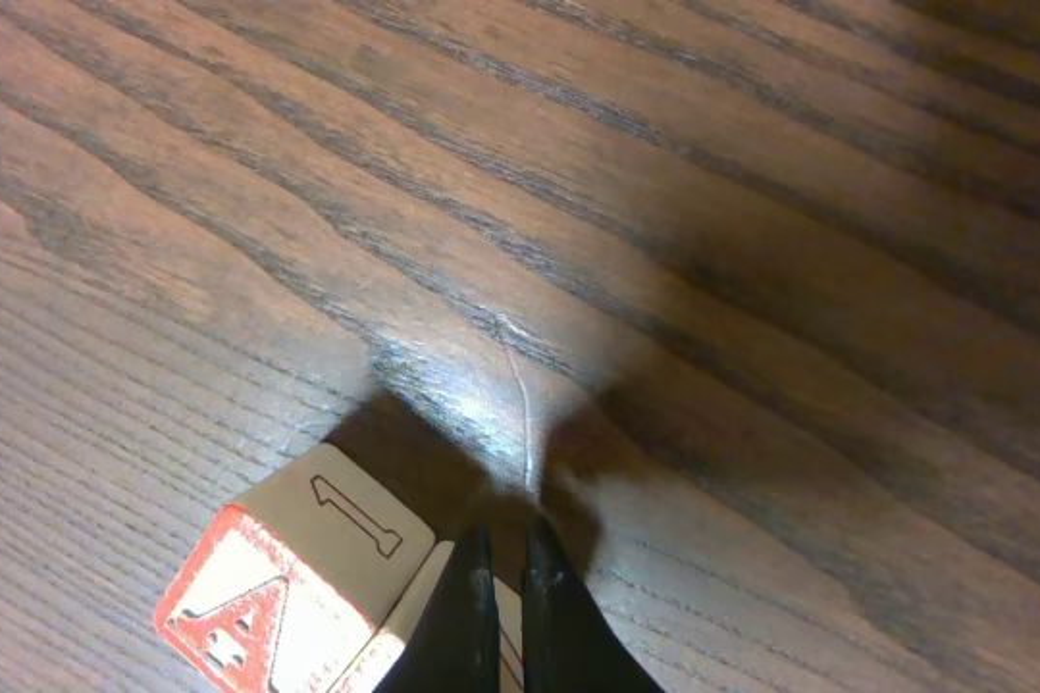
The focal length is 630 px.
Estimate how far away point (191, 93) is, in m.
0.117
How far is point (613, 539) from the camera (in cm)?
11.1
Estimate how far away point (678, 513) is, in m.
0.108
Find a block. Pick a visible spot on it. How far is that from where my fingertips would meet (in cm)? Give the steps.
Where the fingertips would meet: at (487, 573), depth ≈ 9.5 cm
Block: at (312, 549), depth ≈ 9.5 cm
Ahead = object depth - fingertip depth = 9.5 - 9.5 = 0.0 cm
Right of the fingertips ≈ -2.7 cm
Down from the fingertips ≈ -0.4 cm
Straight-line distance = √(ahead² + right² + down²) = √(0.0² + (-2.7)² + (-0.4)²) = 2.7 cm
